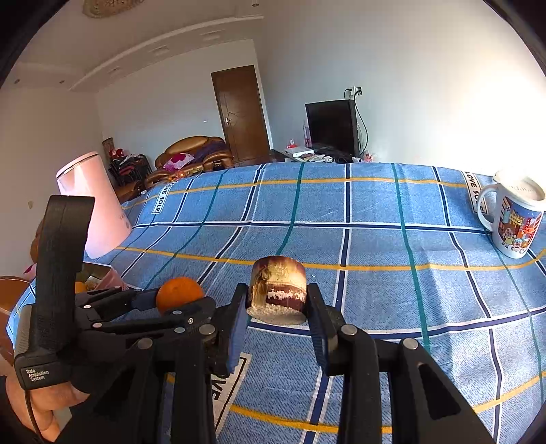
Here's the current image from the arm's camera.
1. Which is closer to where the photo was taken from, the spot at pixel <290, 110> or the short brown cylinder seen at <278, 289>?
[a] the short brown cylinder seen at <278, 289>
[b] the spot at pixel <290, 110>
a
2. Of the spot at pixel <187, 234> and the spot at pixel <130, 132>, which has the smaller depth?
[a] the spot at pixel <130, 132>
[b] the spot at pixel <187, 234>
b
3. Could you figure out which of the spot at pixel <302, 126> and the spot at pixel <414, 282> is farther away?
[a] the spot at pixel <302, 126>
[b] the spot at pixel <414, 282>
a
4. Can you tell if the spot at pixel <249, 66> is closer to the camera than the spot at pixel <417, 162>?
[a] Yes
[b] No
b
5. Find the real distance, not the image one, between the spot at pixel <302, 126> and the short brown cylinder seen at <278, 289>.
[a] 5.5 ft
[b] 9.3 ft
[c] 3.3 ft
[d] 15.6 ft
b
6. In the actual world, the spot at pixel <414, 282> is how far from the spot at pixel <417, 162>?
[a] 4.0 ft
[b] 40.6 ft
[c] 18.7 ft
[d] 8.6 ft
a
